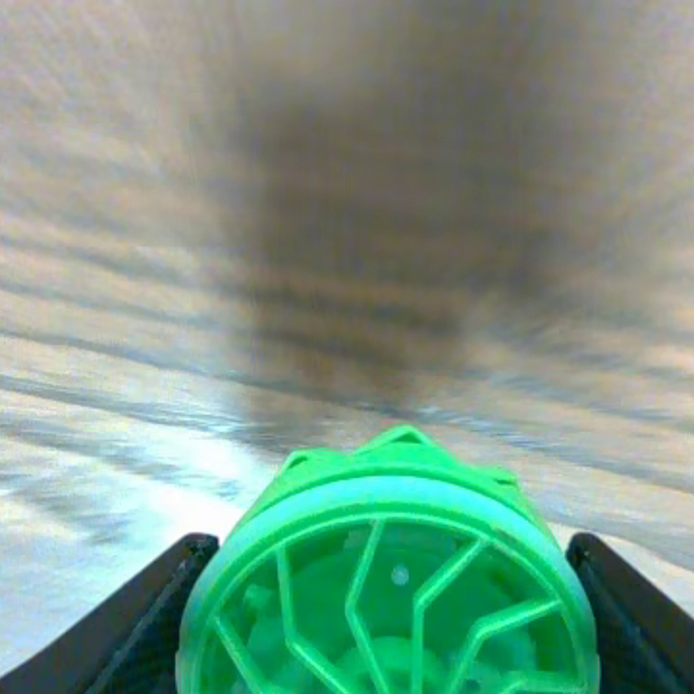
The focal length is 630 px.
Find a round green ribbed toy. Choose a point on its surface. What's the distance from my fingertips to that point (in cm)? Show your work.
Where the fingertips would meet: pixel (372, 569), depth ~ 9.5 cm
Round green ribbed toy: pixel (388, 587), depth ~ 8.3 cm
Ahead = object depth - fingertip depth = 8.3 - 9.5 = -1.2 cm
Right of the fingertips ~ 0.2 cm
Down from the fingertips ~ -0.2 cm
Straight-line distance = sqrt(ahead**2 + right**2 + down**2) = sqrt((-1.2)**2 + 0.2**2 + (-0.2)**2) = 1.2 cm
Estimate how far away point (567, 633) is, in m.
0.082
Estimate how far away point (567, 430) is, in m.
0.152
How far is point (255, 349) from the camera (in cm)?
14.9
